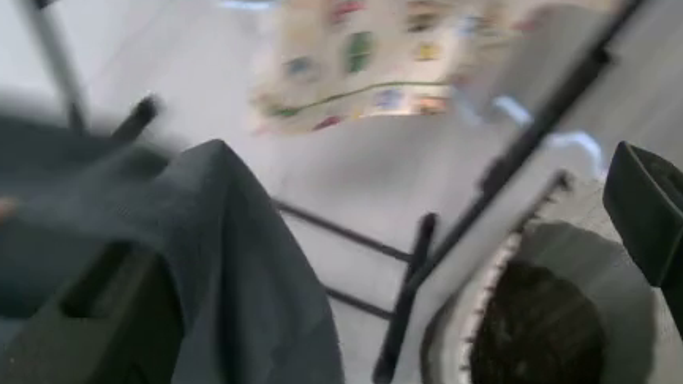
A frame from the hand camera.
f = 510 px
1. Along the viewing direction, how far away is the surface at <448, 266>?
Roughly 116.0 centimetres.
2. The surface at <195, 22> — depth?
About 139.9 centimetres.
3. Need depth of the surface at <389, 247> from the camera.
About 116.6 centimetres from the camera.
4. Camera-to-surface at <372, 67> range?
Around 53.1 centimetres.
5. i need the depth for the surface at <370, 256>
The depth is 115.2 centimetres.
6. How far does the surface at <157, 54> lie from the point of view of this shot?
132.6 centimetres from the camera.
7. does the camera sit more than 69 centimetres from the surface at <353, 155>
yes
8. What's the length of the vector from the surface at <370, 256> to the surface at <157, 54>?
75.2 centimetres
